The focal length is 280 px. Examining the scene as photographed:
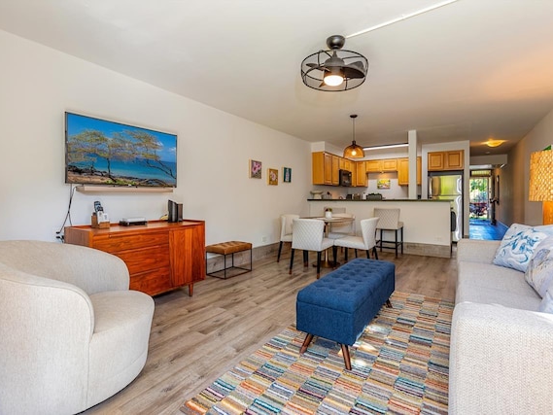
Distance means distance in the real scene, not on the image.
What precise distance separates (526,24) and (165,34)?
9.55 ft

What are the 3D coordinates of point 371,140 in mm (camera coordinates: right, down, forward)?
(2242, -1570, 6473)

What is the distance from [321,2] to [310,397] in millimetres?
2553

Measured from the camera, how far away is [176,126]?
149 inches

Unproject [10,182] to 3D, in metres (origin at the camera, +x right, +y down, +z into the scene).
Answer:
(-2.26, -0.21, 2.45)

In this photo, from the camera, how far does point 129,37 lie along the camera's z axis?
243 centimetres

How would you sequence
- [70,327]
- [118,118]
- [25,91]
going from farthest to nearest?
1. [118,118]
2. [25,91]
3. [70,327]

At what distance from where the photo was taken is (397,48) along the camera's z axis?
2525 mm

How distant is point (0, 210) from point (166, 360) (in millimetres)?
1894

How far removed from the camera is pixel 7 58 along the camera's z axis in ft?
7.97

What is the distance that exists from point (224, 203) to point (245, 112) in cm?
149

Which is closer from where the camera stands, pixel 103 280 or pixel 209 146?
pixel 103 280

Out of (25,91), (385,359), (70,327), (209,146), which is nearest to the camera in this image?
(70,327)

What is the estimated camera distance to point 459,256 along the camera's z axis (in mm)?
2863

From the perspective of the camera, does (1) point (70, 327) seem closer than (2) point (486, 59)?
Yes

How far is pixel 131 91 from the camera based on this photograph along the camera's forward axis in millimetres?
3277

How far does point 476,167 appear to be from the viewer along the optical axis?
10023 millimetres

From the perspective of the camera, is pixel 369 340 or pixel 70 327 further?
pixel 369 340

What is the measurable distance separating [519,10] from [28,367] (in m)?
3.72

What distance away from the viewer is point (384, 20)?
2.13 metres

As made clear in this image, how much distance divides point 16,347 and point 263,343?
146 centimetres

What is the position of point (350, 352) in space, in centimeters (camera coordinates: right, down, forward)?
(55, 107, 204)

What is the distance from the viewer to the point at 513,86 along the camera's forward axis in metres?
3.31
